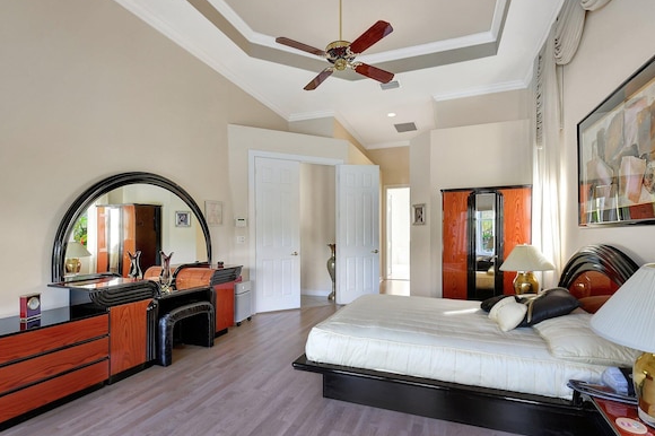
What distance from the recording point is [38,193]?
2724 millimetres

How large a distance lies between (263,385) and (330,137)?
14.2 ft

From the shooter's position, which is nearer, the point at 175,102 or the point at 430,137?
the point at 175,102

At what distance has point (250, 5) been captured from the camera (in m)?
3.54

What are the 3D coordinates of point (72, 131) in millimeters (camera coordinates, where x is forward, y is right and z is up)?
(2952, -2223, 751)

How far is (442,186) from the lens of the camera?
479 cm

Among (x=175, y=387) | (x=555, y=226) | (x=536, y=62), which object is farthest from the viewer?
(x=536, y=62)

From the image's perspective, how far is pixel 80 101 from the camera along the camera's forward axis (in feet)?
9.90

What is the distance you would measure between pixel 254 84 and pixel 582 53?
406cm

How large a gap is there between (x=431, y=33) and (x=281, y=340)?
13.4ft

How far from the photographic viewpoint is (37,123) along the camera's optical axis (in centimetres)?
271

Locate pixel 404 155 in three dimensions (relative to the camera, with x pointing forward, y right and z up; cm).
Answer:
(795, 187, 150)

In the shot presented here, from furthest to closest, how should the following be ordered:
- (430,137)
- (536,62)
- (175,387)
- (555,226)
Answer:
(430,137)
(536,62)
(555,226)
(175,387)

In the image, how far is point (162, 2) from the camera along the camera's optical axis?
11.1ft

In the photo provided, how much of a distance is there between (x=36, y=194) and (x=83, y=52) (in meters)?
1.34

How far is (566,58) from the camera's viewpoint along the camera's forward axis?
9.47ft

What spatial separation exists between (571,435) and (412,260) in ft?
11.0

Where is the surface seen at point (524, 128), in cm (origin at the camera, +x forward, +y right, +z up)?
(432, 260, 118)

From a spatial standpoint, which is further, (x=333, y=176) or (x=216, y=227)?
(x=333, y=176)

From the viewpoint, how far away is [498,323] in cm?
240

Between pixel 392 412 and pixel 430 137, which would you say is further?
pixel 430 137

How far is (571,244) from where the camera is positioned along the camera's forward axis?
2.94m

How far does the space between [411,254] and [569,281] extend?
2.55 m
